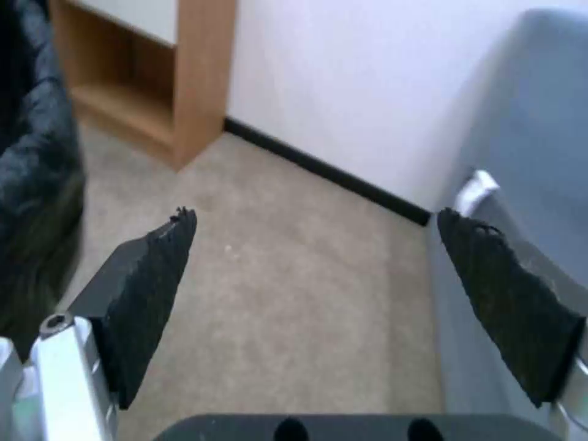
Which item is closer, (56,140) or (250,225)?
(56,140)

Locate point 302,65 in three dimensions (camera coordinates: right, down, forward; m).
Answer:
(0.027, -0.404, 1.021)

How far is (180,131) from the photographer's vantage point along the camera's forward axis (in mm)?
877

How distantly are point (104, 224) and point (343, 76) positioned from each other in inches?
30.65

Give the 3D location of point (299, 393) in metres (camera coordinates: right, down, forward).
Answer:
(0.008, 0.241, 0.559)

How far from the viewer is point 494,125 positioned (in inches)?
31.60

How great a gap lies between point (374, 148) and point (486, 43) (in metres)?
0.392

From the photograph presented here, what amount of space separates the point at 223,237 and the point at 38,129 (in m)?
0.534

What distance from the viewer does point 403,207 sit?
1111 millimetres

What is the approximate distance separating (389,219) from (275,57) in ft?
1.948

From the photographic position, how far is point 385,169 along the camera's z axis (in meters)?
1.081

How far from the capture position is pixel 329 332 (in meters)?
0.675

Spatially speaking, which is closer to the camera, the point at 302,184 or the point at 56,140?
the point at 56,140

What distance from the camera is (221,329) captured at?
601 mm

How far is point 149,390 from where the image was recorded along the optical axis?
488mm

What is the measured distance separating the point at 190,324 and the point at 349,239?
520mm

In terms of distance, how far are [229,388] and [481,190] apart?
24.20 inches

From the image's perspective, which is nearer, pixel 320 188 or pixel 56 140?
pixel 56 140

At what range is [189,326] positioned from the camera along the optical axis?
58.5cm

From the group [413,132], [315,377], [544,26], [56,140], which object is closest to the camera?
[56,140]

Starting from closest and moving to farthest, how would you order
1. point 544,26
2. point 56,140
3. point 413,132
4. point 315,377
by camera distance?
point 56,140
point 315,377
point 544,26
point 413,132

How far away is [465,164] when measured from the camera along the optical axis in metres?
0.919

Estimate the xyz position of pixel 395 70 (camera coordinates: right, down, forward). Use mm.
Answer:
(322, -368, 953)
